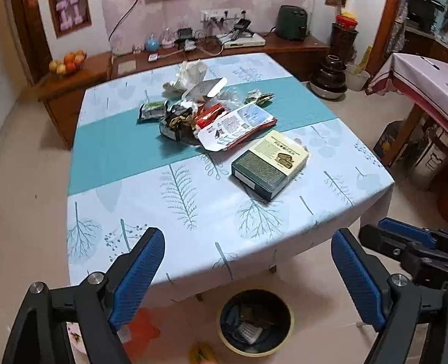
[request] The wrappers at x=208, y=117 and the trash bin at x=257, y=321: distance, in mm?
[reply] About 760 mm.
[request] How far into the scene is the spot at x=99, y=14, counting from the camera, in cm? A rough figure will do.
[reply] About 110 cm.
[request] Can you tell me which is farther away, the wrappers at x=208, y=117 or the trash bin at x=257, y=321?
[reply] The trash bin.
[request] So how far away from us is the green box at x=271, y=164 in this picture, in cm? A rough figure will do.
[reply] About 40 cm.
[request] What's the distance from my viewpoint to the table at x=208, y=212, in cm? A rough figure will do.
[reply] About 38 cm.
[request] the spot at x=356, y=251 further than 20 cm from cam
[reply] No.
